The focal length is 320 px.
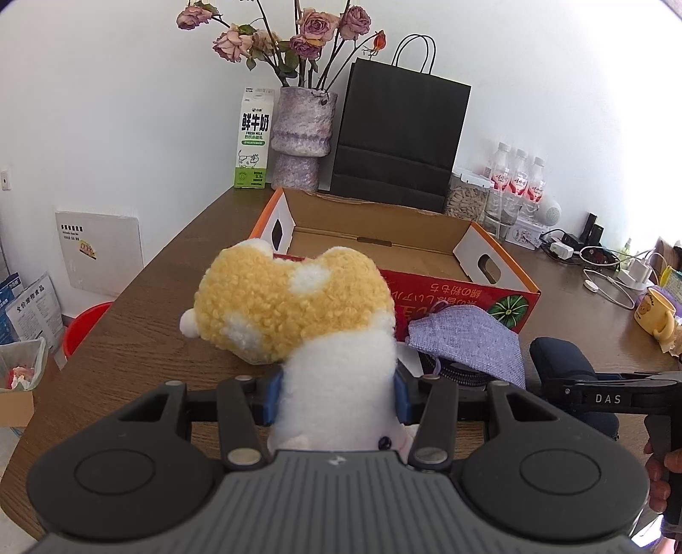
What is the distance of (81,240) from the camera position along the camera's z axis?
0.861 metres

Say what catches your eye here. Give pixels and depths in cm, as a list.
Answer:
- tabletop (141,307): 29.6 cm
- cardboard box (383,238): 52.4 cm
- plush toy (294,307): 13.2 cm

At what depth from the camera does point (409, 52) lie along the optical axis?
586 mm

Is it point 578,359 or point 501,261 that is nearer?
point 578,359

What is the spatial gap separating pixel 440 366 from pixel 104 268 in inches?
45.18

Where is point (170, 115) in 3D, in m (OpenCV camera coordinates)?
(-0.449, -0.454, 0.677)

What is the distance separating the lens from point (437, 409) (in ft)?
0.262

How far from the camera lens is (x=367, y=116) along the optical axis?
1.969ft

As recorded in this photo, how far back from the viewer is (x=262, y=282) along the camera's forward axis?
0.457 ft

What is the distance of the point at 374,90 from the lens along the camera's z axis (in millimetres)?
575

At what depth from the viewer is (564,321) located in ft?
1.393

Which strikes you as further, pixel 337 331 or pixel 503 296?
pixel 503 296

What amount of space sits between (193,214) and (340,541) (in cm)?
92.3

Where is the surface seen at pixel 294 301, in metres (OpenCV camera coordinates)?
(-0.018, 0.007, 0.133)

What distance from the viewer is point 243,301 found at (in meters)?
0.137

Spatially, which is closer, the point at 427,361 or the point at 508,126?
the point at 427,361

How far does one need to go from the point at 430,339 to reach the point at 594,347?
0.353 m
